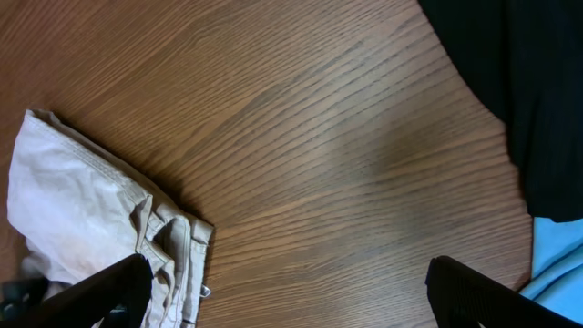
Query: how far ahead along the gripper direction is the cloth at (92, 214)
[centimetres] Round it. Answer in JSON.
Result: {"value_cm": 21}
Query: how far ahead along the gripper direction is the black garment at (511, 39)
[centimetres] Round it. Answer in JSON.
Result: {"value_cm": 17}
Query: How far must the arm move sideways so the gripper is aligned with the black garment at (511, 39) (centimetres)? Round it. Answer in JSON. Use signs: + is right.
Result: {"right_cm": 17}
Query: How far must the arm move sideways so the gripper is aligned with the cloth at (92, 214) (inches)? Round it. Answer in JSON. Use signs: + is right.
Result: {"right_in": -9}
